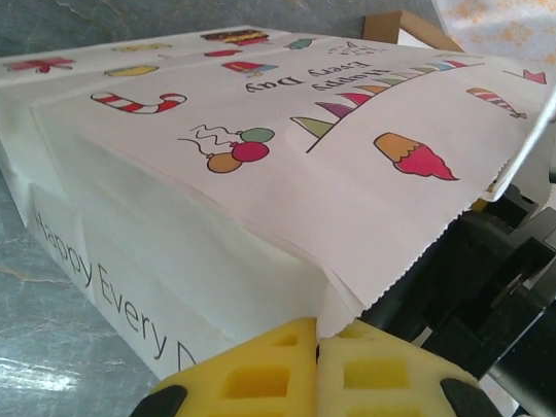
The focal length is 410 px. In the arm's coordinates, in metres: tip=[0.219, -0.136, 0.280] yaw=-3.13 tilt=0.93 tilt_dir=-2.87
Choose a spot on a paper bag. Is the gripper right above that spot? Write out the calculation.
Paper bag: pixel (201, 214)
Spot straight below the gripper: (235, 293)
Gap right in the picture ≈ -0.003 m
Gap up in the picture ≈ 0.023 m
Picture right, in the arm's axes = (cos(yaw), sin(yaw)) = (cos(-3.13), sin(-3.13)) = (-1.000, -0.012)
Picture up, in the arm's axes = (-sin(yaw), cos(yaw)) = (0.012, -1.000)
Move = gap right × picture right + gap up × picture up = -0.003 × (-1.000, -0.012) + 0.023 × (0.012, -1.000) = (0.003, -0.023) m
New position = tip + move = (0.219, -0.136) + (0.003, -0.023) = (0.222, -0.159) m
Distance to move = √(0.003² + (-0.023)²) = 0.023 m
Lined up (within 0.02 m)? 0.023 ≥ 0.02, so no
